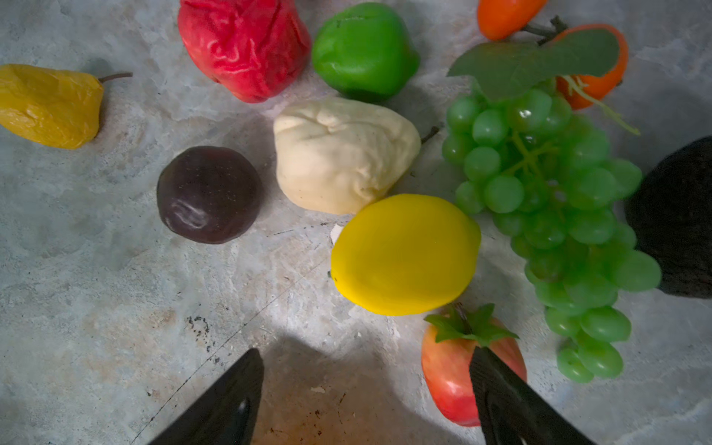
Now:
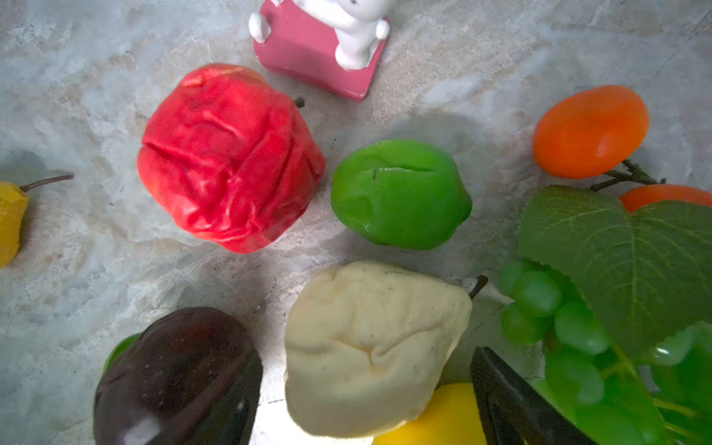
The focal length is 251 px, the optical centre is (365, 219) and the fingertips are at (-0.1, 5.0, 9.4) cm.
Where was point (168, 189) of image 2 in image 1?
[197, 26]
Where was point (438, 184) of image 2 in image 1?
[384, 26]
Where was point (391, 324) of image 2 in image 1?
[345, 116]
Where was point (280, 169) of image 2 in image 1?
[271, 19]
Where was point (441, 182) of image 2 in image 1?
[387, 25]
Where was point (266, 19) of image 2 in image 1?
out of view
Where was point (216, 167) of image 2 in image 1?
[227, 10]
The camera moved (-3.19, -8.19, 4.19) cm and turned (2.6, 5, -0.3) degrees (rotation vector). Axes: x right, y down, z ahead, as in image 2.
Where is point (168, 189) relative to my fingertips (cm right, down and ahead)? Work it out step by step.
Match in image 1: (197, 26)
Lens distortion: small, but non-square pixels can throw off triangulation
Estimated depth ~ 9.0 cm
Right of the camera = (x - centre x) * depth / focal length = (168 - 365) * 9.0 / 251 = -7.1 cm
Down from the camera = (y - centre y) * depth / focal length = (189 - 219) * 9.0 / 251 = -1.1 cm
From the fingertips = (right, down, depth) - fingertips = (-7.1, -1.1, 9.0) - (-0.1, 5.0, 9.4) = (-7.0, -6.1, -0.4) cm
Between the fingers? no
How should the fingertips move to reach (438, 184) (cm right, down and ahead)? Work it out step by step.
Match in image 1: (384, 26)
Lens distortion: small, but non-square pixels can throw off triangulation
Estimated depth ~ 10.5 cm
Right of the camera = (x - centre x) * depth / focal length = (438 - 365) * 10.5 / 251 = 3.1 cm
Down from the camera = (y - centre y) * depth / focal length = (184 - 219) * 10.5 / 251 = -1.5 cm
From the fingertips = (right, down, depth) - fingertips = (3.1, -1.5, 10.5) - (-0.1, 5.0, 9.4) = (3.2, -6.5, 1.1) cm
Between the fingers? no
